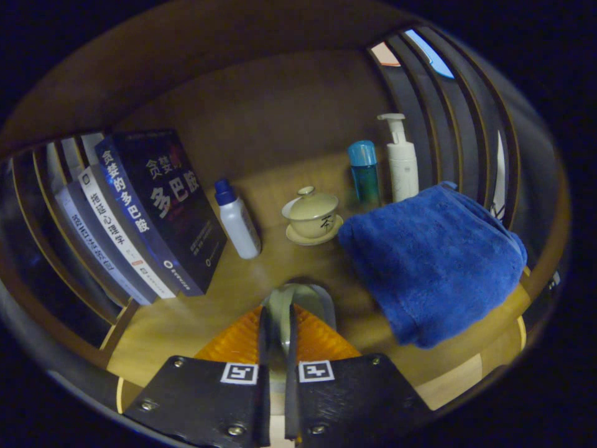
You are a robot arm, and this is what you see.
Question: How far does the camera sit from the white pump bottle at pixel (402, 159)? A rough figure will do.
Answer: 260 millimeters

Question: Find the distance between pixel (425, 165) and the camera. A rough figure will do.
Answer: 278 millimeters

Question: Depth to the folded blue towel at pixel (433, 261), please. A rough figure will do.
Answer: 143 millimeters

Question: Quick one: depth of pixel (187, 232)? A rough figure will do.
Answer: 251 millimeters

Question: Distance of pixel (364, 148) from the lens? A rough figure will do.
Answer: 242 millimeters

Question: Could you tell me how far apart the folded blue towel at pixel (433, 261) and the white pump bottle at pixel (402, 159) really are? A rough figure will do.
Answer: 190 millimeters

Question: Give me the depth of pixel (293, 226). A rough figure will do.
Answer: 286 millimeters

